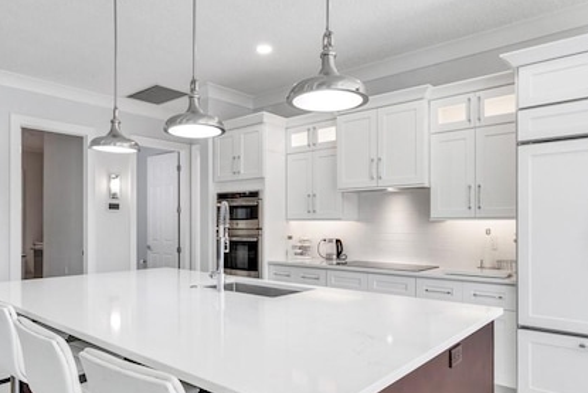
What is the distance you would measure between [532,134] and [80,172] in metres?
4.68

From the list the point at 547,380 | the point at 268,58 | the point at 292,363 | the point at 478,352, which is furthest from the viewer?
the point at 268,58

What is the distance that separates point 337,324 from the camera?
1.65m

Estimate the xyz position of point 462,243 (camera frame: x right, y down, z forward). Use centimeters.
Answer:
(146, 42, 386)

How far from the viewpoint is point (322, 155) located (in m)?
4.52

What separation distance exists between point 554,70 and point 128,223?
15.0 feet

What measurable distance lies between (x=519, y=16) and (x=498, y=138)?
926mm

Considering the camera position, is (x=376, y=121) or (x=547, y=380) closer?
(x=547, y=380)

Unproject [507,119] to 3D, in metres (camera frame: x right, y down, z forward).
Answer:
(1.58, -0.55, 3.38)

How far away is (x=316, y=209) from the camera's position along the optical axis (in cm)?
450

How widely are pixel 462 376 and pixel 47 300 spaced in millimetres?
1976

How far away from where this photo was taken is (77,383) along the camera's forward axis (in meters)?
1.24

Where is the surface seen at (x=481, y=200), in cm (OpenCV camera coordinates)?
(145, 4, 349)

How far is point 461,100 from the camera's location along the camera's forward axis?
3.63 metres

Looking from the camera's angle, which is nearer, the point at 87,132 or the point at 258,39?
the point at 258,39

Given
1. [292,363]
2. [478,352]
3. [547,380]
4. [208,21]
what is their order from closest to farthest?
[292,363], [478,352], [547,380], [208,21]

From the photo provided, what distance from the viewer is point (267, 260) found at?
4514 mm

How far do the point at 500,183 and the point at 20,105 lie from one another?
4606mm

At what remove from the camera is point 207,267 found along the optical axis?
16.8 ft

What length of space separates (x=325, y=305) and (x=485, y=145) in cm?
216

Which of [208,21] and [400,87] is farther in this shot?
[400,87]

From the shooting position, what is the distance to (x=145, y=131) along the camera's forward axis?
18.0 ft

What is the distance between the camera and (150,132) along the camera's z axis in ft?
18.3
